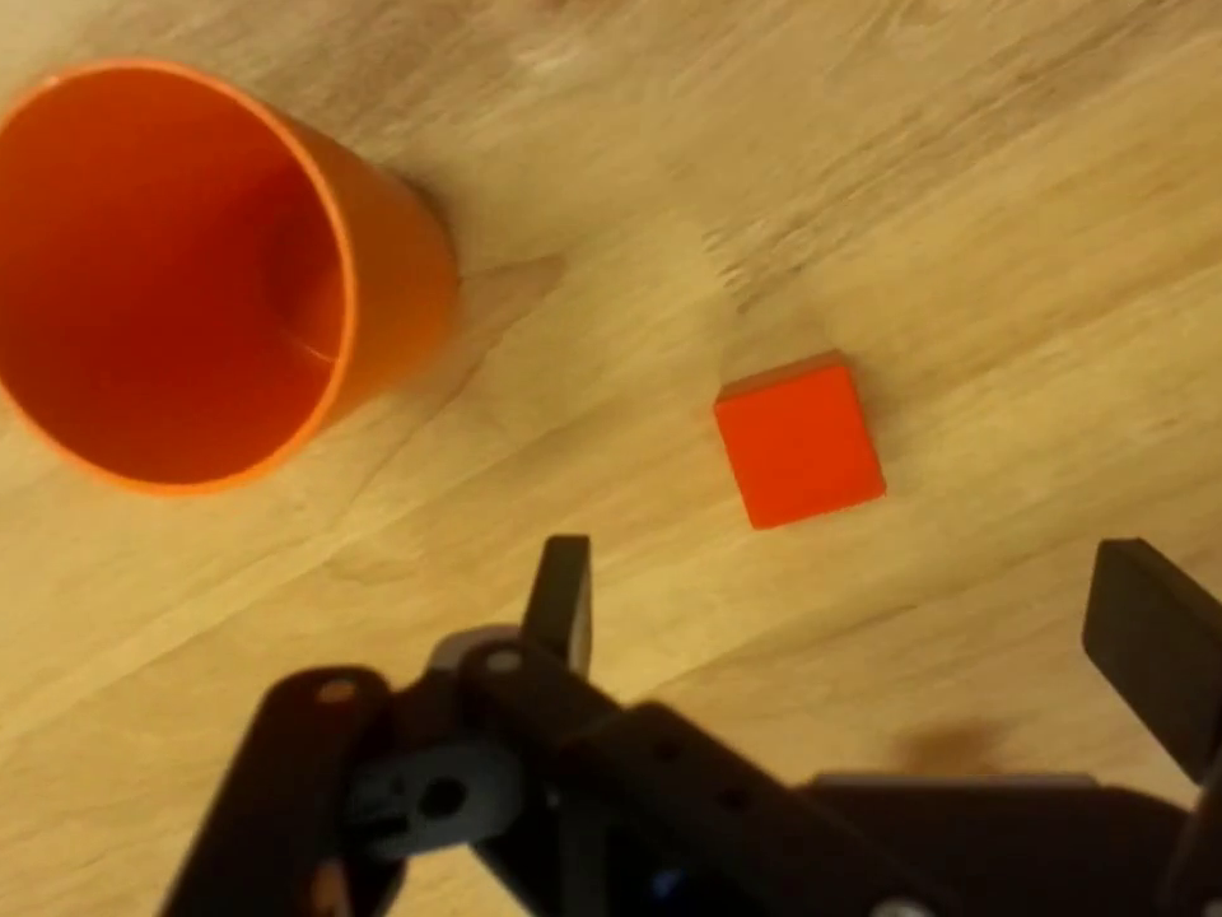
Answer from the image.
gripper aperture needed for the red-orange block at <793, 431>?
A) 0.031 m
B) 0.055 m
A)
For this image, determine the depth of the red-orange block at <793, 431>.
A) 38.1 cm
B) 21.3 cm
B)
